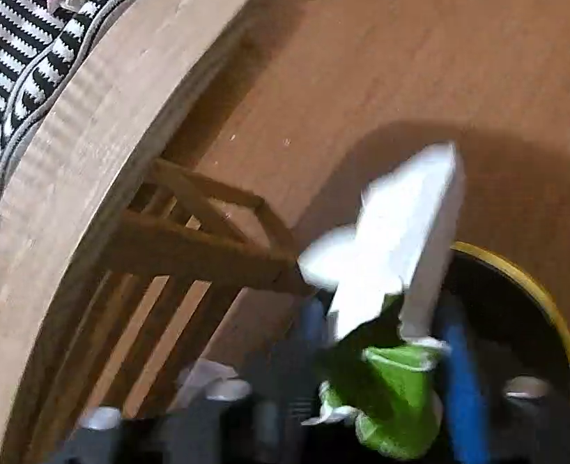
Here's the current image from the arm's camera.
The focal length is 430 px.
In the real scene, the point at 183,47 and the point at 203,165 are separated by 87.1 cm, point to point.
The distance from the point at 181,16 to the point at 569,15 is 71.6 cm.
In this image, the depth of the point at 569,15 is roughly 60.7 cm.
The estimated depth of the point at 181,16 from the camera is 34.8 cm.
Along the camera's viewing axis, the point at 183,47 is 29.5 cm out.
